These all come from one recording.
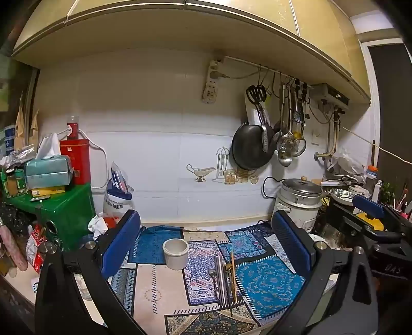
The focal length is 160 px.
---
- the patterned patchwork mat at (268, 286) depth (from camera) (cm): 40.6
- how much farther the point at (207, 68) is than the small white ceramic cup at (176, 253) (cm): 14.8
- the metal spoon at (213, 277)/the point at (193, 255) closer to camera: metal spoon at (213, 277)
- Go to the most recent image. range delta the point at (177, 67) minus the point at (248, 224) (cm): -23.1
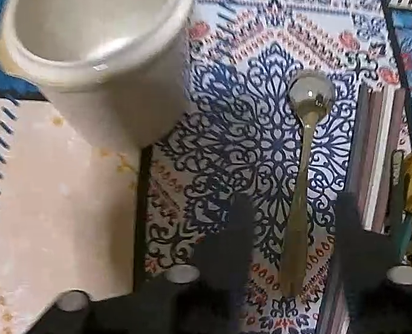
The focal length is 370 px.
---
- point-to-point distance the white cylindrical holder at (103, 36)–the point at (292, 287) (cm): 17.3
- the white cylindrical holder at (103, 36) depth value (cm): 19.7
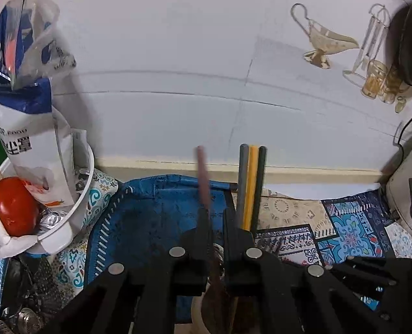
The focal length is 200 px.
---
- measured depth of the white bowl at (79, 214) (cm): 20.0
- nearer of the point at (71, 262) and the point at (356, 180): point at (71, 262)
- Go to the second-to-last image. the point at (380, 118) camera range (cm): 22.4
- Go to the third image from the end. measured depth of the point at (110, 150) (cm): 60.4
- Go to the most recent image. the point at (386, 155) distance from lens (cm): 39.1
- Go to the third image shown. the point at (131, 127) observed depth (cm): 28.6
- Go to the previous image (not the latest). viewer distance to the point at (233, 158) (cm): 22.0
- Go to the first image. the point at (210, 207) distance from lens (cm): 77.6
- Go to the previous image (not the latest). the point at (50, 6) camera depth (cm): 16.7
